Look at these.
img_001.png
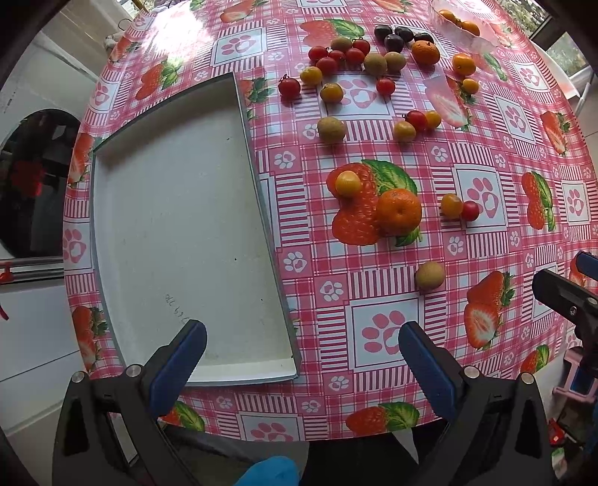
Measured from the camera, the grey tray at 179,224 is 21.1 centimeters away.
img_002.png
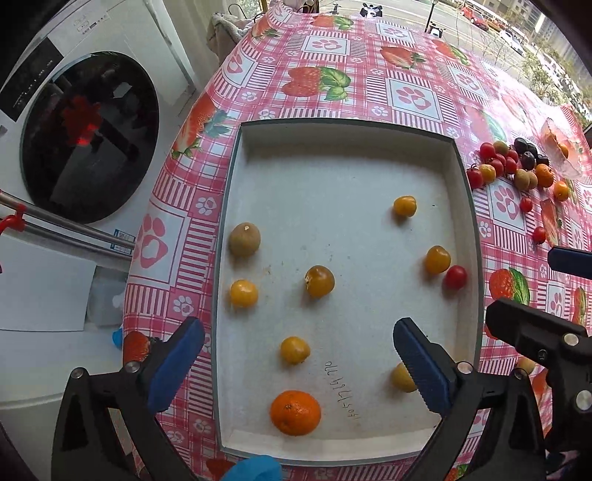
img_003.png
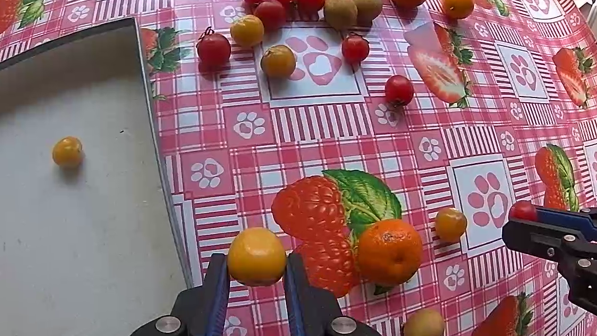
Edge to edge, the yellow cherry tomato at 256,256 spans 2.1 centimeters.
